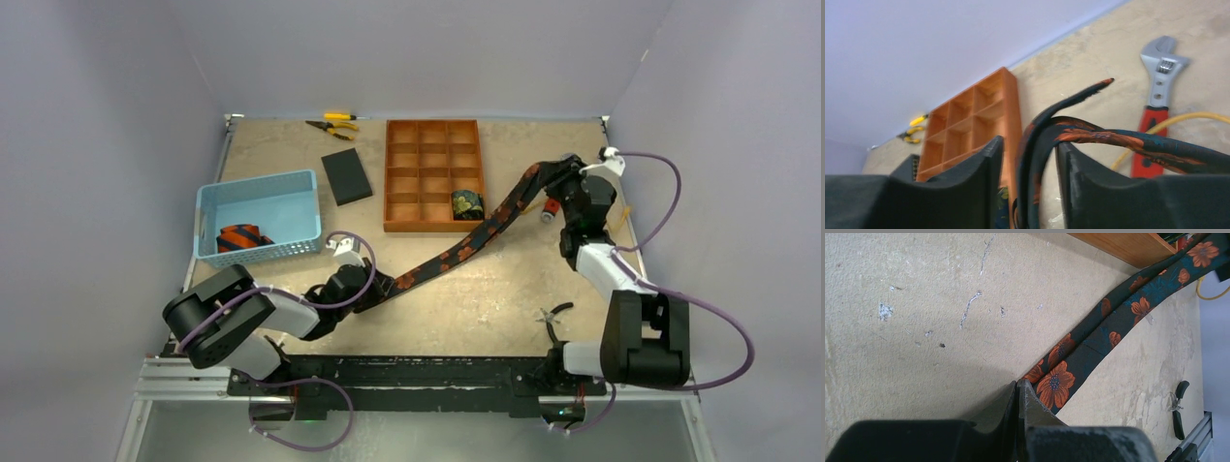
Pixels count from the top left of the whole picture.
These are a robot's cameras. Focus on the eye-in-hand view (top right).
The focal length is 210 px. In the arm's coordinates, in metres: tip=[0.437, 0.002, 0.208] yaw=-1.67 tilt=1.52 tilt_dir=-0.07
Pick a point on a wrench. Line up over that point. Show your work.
Wrench: at (1159, 71)
Spot straight below the gripper: (1110, 194)
Gap right in the image ≈ 0.112 m
Gap up in the image ≈ 0.149 m
Image right, in the arm's axes = (cos(yaw), sin(yaw)) = (cos(-1.67), sin(-1.67)) = (-0.099, -0.995)
Image up, in the arm's axes = (-sin(yaw), cos(yaw)) = (0.995, -0.099)
Move = gap right · image right + gap up · image up = 0.112 · (-0.099, -0.995) + 0.149 · (0.995, -0.099) = (0.137, -0.126) m
Target = tip + move = (0.437, 0.002) + (0.137, -0.126) = (0.574, -0.124) m
Distance to move = √(0.137² + (-0.126)²) = 0.186 m
Lined up already (within 0.02 m)? 0.186 ≥ 0.02, so no
